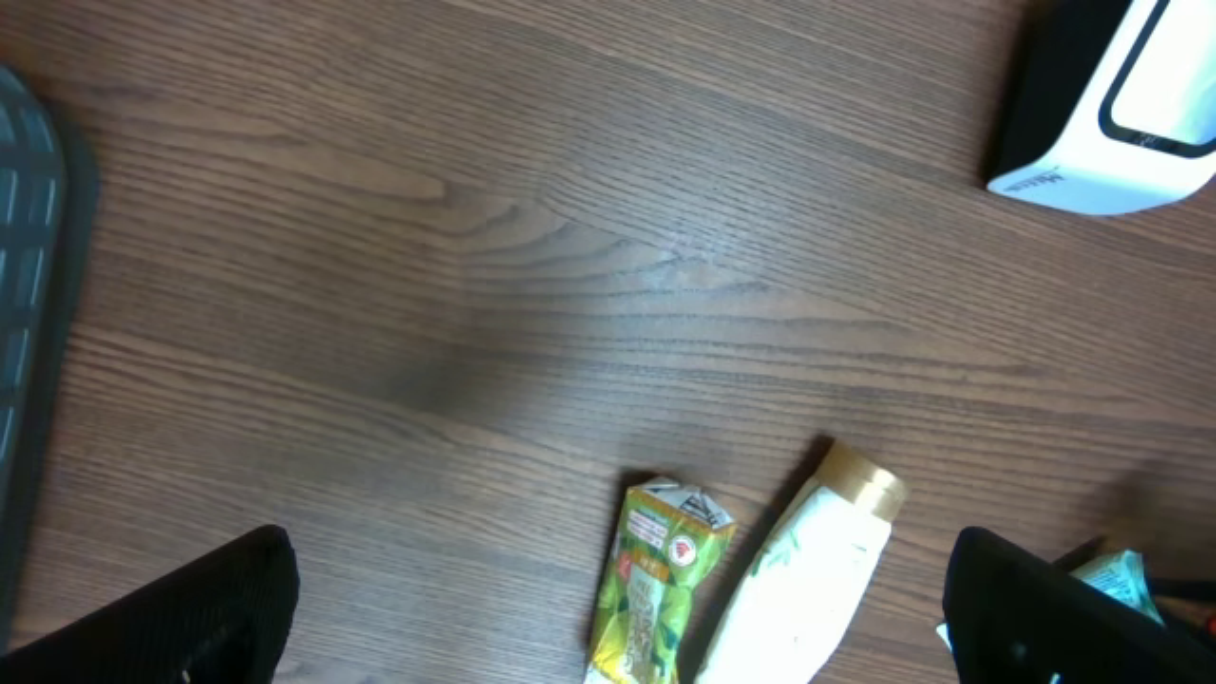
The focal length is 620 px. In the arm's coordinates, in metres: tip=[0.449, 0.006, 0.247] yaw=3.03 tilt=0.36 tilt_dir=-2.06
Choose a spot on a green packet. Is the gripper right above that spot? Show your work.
Green packet: at (673, 529)
Spot straight below the gripper: (546, 350)
Error right in the image ≈ 0.062 m
Error up in the image ≈ -0.086 m
Image right, in the arm's axes = (cos(yaw), sin(yaw)) = (cos(3.03), sin(3.03)) = (-0.994, 0.111)
Image up, in the arm's axes = (-sin(yaw), cos(yaw)) = (-0.111, -0.994)
Move = error right × image right + error up × image up = 0.062 × (-0.994, 0.111) + (-0.086) × (-0.111, -0.994) = (-0.052, 0.092) m
Goal = tip + move = (0.449, 0.006) + (-0.052, 0.092) = (0.397, 0.098) m
Distance to move = √((-0.052)² + 0.092²) = 0.106 m
Lined up (within 0.02 m)? 0.106 ≥ 0.02, so no
